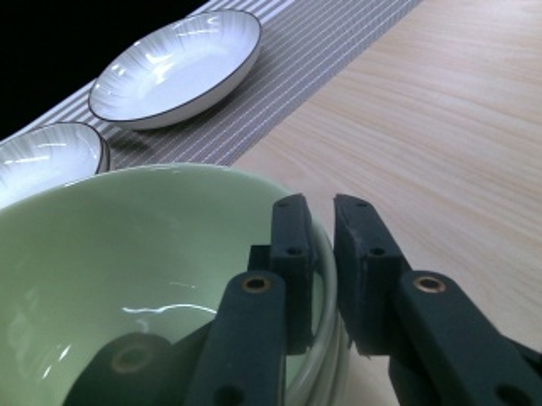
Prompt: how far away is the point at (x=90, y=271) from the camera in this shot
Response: 181 mm.

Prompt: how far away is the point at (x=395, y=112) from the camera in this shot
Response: 259 mm.

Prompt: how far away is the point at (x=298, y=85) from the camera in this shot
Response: 318 mm.

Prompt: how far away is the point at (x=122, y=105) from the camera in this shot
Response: 383 mm.

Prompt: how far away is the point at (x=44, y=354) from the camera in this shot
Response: 167 mm.

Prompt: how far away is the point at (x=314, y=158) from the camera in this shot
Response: 256 mm.

